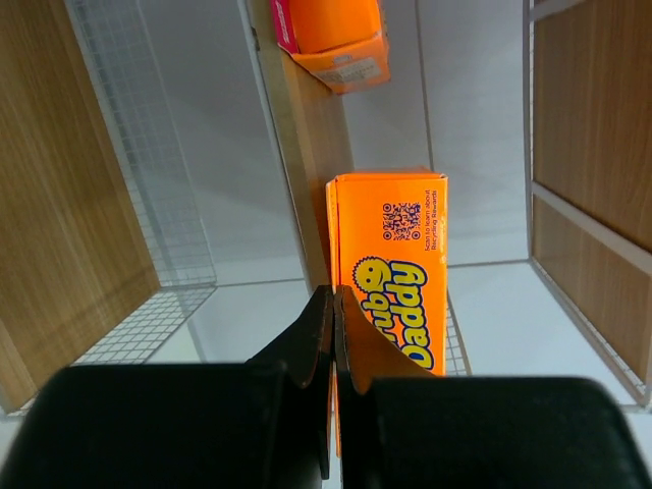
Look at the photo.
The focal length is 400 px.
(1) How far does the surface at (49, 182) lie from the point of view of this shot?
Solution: The z-distance from the camera to the surface at (49, 182) is 324 millimetres.
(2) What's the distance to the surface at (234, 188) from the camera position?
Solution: The estimated depth of the surface at (234, 188) from the camera is 452 millimetres.
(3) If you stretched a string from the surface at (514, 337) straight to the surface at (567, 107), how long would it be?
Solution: The distance of the surface at (514, 337) from the surface at (567, 107) is about 295 millimetres.
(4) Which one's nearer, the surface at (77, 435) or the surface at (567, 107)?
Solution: Checking the surface at (77, 435) against the surface at (567, 107), the one with less depth is the surface at (77, 435).
